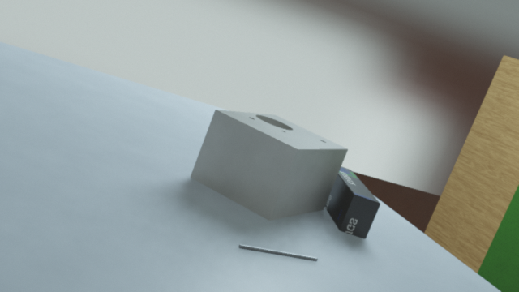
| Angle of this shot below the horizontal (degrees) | 11 |
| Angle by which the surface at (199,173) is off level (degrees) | 90 |
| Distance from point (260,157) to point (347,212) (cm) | 11.5 |
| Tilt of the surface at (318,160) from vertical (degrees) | 0 |
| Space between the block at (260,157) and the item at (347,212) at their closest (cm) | 0.4 |
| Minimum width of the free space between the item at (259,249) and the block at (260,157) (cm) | 7.6 |
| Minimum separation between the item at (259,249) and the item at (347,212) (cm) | 12.3 |
